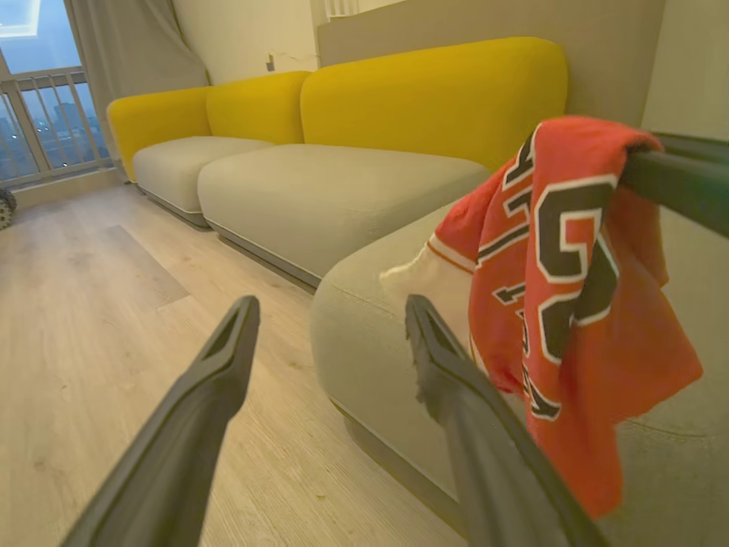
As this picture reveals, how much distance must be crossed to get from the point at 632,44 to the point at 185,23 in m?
3.42

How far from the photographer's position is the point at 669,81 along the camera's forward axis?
44.81 inches

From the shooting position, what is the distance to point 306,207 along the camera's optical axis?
102.3 centimetres

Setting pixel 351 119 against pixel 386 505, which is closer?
pixel 386 505

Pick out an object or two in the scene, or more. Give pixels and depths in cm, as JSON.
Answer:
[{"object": "jersey", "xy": [563, 289], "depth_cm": 15.1}]

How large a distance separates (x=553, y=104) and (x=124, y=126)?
2.54 metres

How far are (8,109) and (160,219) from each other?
2.04 meters

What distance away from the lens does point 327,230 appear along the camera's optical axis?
947 millimetres

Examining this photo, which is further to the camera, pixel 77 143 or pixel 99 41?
pixel 77 143

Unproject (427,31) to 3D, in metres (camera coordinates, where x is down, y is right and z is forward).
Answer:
(-0.978, 0.254, 1.465)

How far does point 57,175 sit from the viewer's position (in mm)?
2975

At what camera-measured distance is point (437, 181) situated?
0.98 meters

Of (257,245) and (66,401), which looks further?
(257,245)

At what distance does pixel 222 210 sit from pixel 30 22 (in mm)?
2903

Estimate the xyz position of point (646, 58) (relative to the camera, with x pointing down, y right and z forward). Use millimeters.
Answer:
(-617, 811, 1055)

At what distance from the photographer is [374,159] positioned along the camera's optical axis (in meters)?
1.20

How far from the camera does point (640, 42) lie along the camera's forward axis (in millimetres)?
1038

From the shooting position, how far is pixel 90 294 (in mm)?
1330
